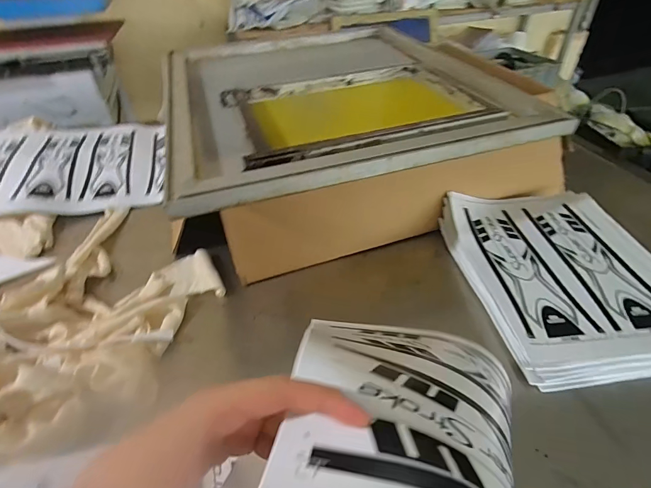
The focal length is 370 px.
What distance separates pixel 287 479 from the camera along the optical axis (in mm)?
161

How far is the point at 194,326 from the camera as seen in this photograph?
1.778ft

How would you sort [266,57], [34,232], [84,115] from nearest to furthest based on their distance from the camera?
[34,232] < [266,57] < [84,115]

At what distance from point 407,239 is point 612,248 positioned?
318 mm

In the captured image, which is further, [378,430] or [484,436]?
[484,436]

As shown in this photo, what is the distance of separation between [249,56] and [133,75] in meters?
1.27

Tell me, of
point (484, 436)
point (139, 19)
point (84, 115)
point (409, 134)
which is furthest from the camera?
point (139, 19)

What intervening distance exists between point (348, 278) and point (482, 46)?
2.13m

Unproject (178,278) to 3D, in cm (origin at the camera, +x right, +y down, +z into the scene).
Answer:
(-24.2, 5.7, 61.0)

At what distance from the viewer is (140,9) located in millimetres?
1734

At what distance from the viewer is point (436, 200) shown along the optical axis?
65.7 centimetres

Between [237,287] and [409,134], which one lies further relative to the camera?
[237,287]

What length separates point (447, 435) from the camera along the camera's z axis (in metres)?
0.18

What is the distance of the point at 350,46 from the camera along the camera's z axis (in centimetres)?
95.0

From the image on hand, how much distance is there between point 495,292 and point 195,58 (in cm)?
84.3

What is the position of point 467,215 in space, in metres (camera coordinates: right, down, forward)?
(0.249, -0.050, 0.636)

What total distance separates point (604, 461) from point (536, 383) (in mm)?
90

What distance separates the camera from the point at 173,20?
1.84 metres

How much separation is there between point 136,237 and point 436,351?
61.9 cm

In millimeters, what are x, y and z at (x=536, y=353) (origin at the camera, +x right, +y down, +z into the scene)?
(254, 132, 436)

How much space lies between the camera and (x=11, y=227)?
713 mm

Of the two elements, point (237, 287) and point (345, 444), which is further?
point (237, 287)

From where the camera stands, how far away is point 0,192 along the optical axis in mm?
745
